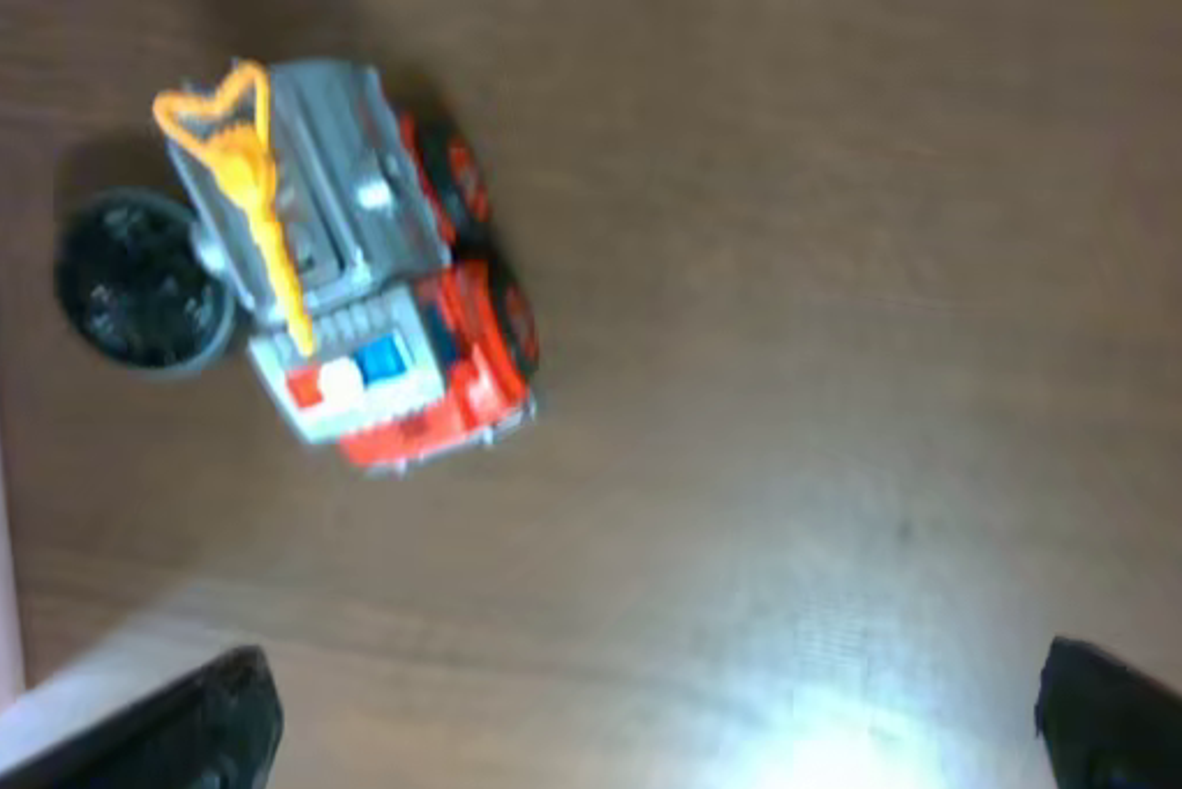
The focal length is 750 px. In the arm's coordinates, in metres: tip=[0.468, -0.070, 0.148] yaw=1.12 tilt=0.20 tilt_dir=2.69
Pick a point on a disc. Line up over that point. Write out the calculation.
Disc: pixel (137, 283)
Where the gripper would land: (640, 414)
Gap right in the image ~ -0.144 m
Gap up in the image ~ 0.043 m
Image right, in the arm's axes = (cos(yaw), sin(yaw)) = (cos(1.12), sin(1.12)) = (0.436, 0.900)
Image up, in the arm's axes = (-sin(yaw), cos(yaw)) = (-0.900, 0.436)
Move = gap right * image right + gap up * image up = -0.144 * (0.436, 0.900) + 0.043 * (-0.900, 0.436) = (-0.101, -0.111) m
New position = tip + move = (0.468, -0.070) + (-0.101, -0.111) = (0.367, -0.181) m
Distance to move = sqrt((-0.101)**2 + (-0.111)**2) = 0.150 m
Lined up already (within 0.02 m)? 0.150 >= 0.02, so no
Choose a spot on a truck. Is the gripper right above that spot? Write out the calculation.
Truck: pixel (357, 292)
Where the gripper would land: (640, 414)
Gap right in the image ~ -0.063 m
Gap up in the image ~ 0.044 m
Image right, in the arm's axes = (cos(yaw), sin(yaw)) = (cos(1.12), sin(1.12)) = (0.436, 0.900)
Image up, in the arm's axes = (-sin(yaw), cos(yaw)) = (-0.900, 0.436)
Move = gap right * image right + gap up * image up = -0.063 * (0.436, 0.900) + 0.044 * (-0.900, 0.436) = (-0.067, -0.038) m
New position = tip + move = (0.468, -0.070) + (-0.067, -0.038) = (0.401, -0.108) m
Distance to move = sqrt((-0.067)**2 + (-0.038)**2) = 0.077 m
Lined up (within 0.02 m)? 0.077 >= 0.02, so no
